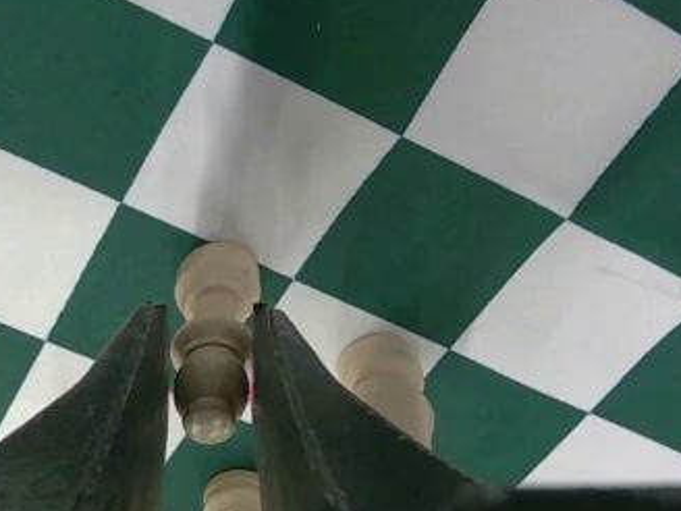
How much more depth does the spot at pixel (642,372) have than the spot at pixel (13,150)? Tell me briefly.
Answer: 0.043 m, approximately.
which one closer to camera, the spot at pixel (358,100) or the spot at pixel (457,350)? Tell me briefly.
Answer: The closer one is the spot at pixel (358,100).
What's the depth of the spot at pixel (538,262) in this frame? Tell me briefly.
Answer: About 0.179 m from the camera.
